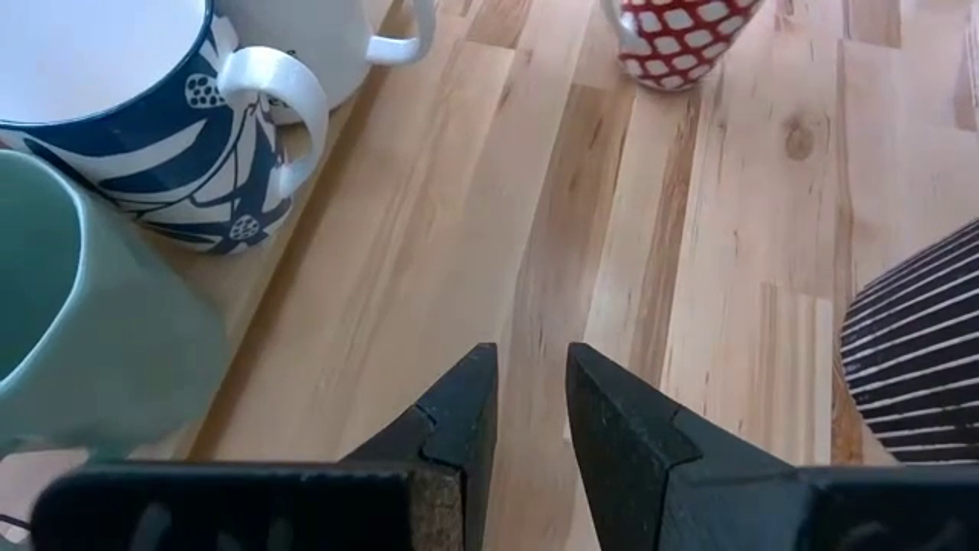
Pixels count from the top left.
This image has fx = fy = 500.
The side offset from the fingertips to the teal mug located at (x=113, y=345) works out to 4.9 inches left.
The remaining forward travel before the fingers are even with the teal mug located at (x=113, y=345) is 1.4 inches.
Centering the claw on the blue-patterned mug located at (x=133, y=89) means moving it 4.7 inches left and 2.3 inches up.
The forward distance from the fingertips along the gripper's axis to the blue-patterned mug located at (x=133, y=89) is 2.4 inches.
